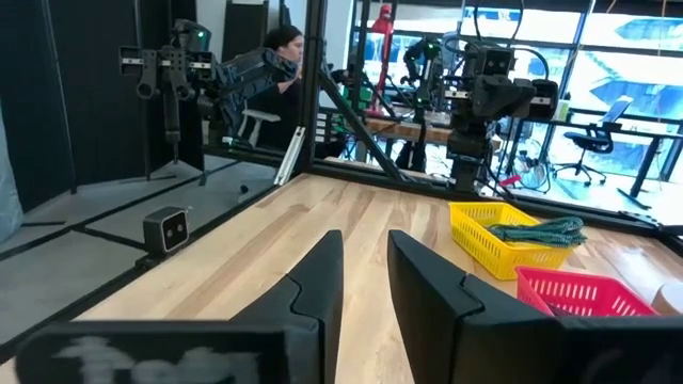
Query: How far does the spot at pixel [580, 107] lie from the point of view of this shot (meters)? Reply in plain English.
Result: In camera coordinates, the spot at pixel [580, 107] has a depth of 4.29 m.
Query: How far does the spot at pixel [229, 194] lie from the point of view of this shot (meters)? Reply in plain English.
Result: In camera coordinates, the spot at pixel [229, 194] has a depth of 2.95 m.
Query: How far does the spot at pixel [542, 168] lie from the point of view of this shot (meters)? Reply in plain English.
Result: In camera coordinates, the spot at pixel [542, 168] has a depth of 3.82 m.
Query: How far does the spot at pixel [354, 118] lie from the point of view of this shot (meters)? Reply in plain English.
Result: In camera coordinates, the spot at pixel [354, 118] has a depth of 0.76 m.
Query: How far does the spot at pixel [654, 67] lie from the point of view of this shot (meters)? Reply in plain English.
Result: In camera coordinates, the spot at pixel [654, 67] has a depth of 3.92 m.
Query: How far does the spot at pixel [377, 333] lie from the point of view of this shot (meters)? Reply in plain English.
Result: In camera coordinates, the spot at pixel [377, 333] has a depth of 0.34 m.
Query: From the viewpoint of this shot, is the spot at pixel [312, 196] under 0.31 m away? Answer yes or no.
Result: No.
